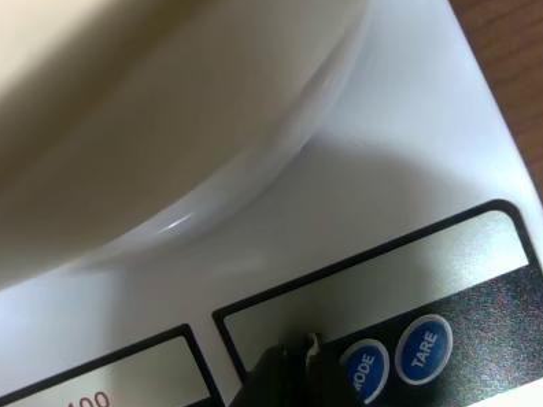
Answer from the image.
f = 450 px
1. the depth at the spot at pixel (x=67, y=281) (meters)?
0.10 m
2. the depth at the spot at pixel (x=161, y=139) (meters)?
0.10 m
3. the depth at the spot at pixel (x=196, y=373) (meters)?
0.10 m
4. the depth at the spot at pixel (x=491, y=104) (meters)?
0.09 m
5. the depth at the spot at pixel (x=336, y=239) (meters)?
0.09 m
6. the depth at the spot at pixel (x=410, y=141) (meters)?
0.09 m
